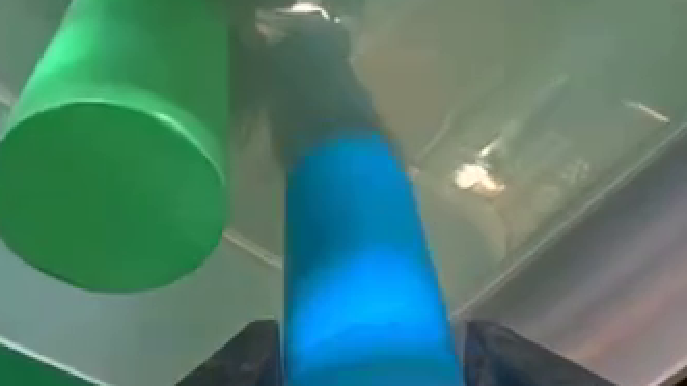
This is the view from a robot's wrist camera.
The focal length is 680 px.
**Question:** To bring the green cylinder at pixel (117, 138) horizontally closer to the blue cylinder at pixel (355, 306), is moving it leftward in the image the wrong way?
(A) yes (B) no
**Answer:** (A)

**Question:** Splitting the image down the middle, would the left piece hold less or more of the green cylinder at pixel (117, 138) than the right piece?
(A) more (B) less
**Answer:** (A)

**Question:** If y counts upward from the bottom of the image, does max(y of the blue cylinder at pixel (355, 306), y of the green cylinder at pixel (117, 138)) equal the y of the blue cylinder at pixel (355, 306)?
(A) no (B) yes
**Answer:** (A)

